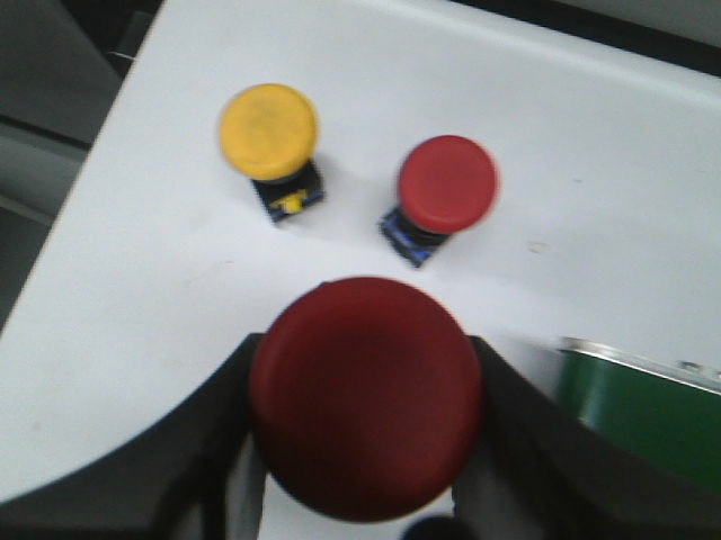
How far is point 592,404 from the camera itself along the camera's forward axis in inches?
7.57

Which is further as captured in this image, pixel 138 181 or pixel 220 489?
pixel 138 181

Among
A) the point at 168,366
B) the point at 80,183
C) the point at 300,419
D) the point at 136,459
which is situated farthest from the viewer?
the point at 80,183

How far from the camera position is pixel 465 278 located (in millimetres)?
270

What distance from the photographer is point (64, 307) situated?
268mm

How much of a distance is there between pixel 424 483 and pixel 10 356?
0.25m

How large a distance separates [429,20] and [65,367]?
0.835 ft

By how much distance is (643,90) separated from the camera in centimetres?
29.2

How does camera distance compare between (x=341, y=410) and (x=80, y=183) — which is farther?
(x=80, y=183)

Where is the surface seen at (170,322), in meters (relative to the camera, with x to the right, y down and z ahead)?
(-0.092, 0.037, 0.266)

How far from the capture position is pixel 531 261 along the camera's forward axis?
0.27 meters

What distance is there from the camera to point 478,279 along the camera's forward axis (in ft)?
0.89

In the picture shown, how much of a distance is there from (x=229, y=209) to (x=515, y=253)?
0.473 ft

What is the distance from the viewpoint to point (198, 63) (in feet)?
0.97

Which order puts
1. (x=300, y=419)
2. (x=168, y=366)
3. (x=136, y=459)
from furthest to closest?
1. (x=168, y=366)
2. (x=300, y=419)
3. (x=136, y=459)

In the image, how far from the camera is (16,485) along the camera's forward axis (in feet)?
0.82

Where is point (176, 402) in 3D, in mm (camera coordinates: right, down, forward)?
(-86, 73, 258)

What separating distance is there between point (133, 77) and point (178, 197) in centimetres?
7.2

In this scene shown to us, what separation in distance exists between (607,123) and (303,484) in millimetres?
261

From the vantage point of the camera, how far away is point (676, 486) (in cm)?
6.6

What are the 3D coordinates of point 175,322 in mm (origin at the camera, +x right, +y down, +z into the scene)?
(-89, 37, 266)

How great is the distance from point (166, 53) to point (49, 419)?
0.19 m

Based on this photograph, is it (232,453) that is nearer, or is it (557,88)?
(232,453)
